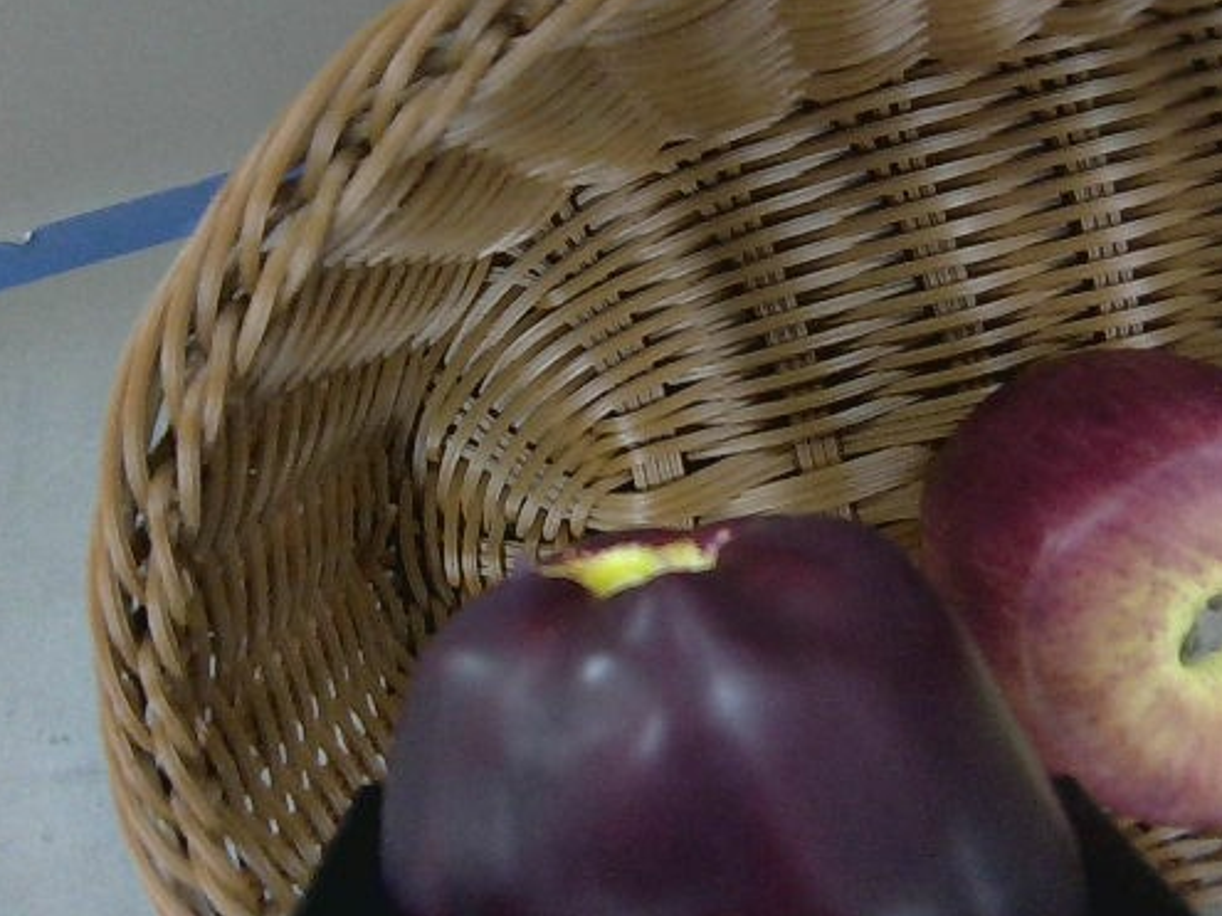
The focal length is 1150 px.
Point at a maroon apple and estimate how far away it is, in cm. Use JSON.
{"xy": [712, 761], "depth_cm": 11.3}
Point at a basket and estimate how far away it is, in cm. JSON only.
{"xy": [850, 114], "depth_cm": 22.4}
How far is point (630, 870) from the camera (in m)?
0.110
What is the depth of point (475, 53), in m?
0.161
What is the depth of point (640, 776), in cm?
11.3
